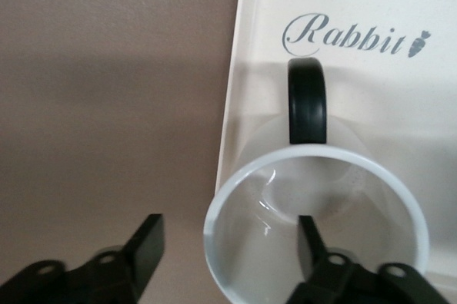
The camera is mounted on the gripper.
<question>If the image centre were the origin and the x-axis pointed left, would the cup at (x=315, y=199)'s x value be negative or positive?
[1] negative
[2] positive</question>
<answer>1</answer>
<question>If the cup at (x=315, y=199) were pushed a little toward the right edge of the frame, would it get farther from the centre?
[1] no
[2] yes</question>
<answer>2</answer>
